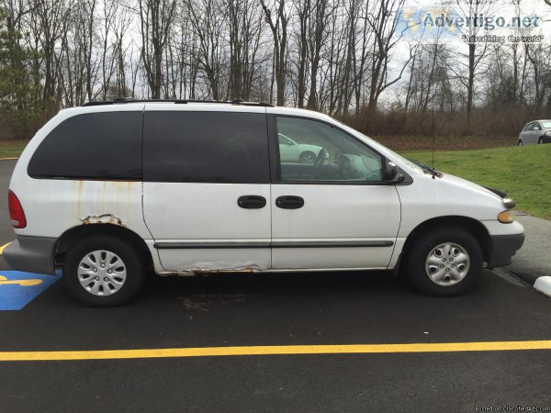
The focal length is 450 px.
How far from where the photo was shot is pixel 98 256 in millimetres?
4062

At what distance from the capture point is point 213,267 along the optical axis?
411 cm

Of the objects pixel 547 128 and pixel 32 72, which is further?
pixel 32 72

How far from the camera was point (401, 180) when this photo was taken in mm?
4070

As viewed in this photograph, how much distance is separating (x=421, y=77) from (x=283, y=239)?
47088mm

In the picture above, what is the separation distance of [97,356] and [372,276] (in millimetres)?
3002

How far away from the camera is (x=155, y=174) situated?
399 cm

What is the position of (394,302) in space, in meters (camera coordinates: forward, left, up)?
(4.29, -1.13, -0.91)

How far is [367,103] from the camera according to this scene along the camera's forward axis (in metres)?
35.5

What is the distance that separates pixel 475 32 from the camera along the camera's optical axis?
37.7 metres

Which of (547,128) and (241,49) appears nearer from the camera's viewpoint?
(547,128)

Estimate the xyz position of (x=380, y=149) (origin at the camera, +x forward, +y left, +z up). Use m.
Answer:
(4.25, -0.99, 0.54)

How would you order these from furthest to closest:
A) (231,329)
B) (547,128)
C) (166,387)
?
(547,128)
(231,329)
(166,387)

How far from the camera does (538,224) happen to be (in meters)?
7.16

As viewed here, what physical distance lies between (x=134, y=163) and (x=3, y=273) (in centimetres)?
243

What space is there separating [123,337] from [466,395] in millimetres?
2510

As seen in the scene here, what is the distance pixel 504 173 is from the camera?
40.6 ft

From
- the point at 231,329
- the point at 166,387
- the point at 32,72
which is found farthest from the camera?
the point at 32,72

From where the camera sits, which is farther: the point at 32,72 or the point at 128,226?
the point at 32,72

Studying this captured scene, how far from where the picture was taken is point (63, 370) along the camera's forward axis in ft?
10.1

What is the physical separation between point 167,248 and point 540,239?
16.8 ft

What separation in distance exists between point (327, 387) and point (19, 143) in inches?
1503

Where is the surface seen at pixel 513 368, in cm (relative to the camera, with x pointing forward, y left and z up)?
(309, -163, -111)
